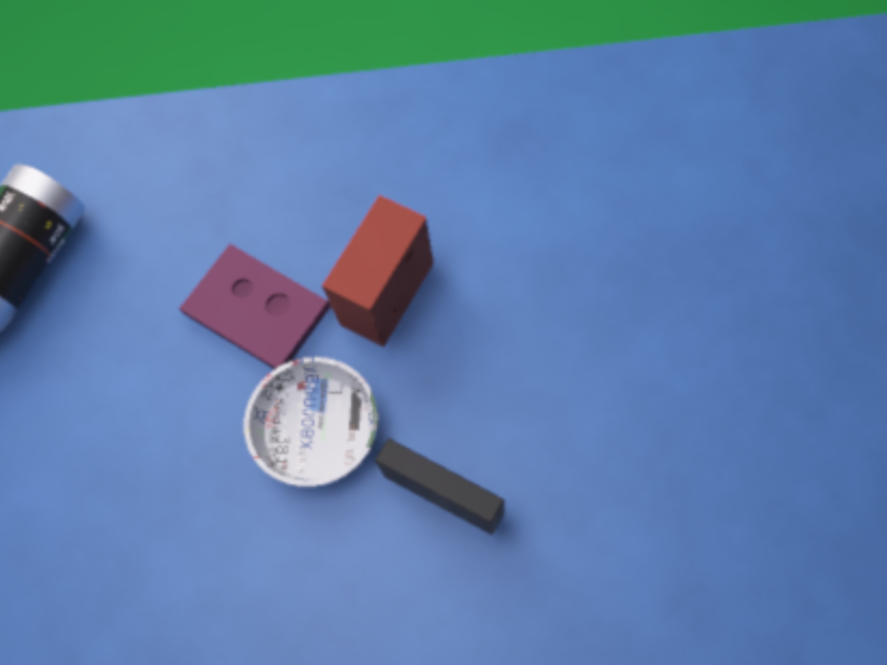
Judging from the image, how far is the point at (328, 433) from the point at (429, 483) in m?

0.084 m

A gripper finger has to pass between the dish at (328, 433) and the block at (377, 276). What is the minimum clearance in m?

0.024 m

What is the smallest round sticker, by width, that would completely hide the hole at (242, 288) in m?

0.013 m

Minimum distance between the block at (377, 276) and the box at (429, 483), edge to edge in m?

0.068 m

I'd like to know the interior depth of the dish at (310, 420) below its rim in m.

0.017 m

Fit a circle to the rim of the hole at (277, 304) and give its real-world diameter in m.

0.015 m

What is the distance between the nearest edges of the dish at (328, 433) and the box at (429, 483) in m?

0.011 m

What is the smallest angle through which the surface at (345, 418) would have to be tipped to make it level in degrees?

0 degrees

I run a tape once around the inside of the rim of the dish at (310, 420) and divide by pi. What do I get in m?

0.070 m

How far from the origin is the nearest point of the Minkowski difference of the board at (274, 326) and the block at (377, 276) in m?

0.011 m

